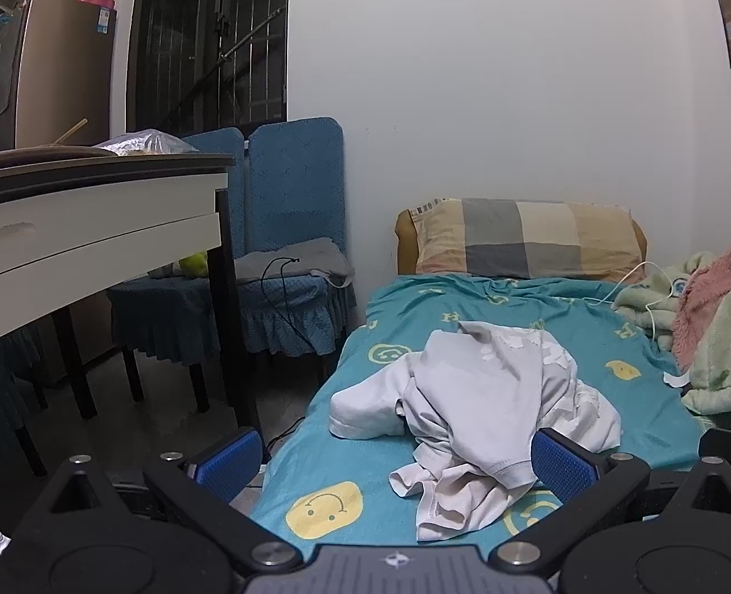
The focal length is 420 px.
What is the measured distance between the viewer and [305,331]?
1.210 m

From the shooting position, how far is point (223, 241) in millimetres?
900

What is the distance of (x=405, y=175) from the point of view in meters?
1.454

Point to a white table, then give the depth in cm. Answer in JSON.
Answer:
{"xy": [85, 232], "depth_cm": 51.0}

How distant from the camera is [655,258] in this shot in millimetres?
1289

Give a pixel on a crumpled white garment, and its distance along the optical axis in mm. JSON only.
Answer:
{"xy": [484, 406], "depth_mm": 393}

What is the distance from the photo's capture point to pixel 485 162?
137.2cm

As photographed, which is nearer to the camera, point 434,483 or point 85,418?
point 434,483

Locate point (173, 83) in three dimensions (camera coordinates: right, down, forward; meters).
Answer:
(-0.913, -1.013, 1.639)

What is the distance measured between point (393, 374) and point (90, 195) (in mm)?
506

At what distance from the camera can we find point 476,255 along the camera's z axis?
114.1cm

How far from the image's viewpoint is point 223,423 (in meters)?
1.231

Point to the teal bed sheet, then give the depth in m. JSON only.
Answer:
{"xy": [646, 406], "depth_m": 0.475}

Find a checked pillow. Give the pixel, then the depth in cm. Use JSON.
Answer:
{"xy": [529, 240], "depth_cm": 113.6}

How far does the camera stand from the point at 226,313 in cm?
93.9

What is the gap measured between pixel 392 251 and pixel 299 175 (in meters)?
0.446

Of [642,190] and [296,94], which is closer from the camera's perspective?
[642,190]

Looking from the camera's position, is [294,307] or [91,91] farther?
[91,91]

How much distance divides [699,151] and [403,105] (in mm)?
1132

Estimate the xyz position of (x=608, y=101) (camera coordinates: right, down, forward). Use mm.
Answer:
(851, -726, 1205)

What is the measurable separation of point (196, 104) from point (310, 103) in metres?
0.590
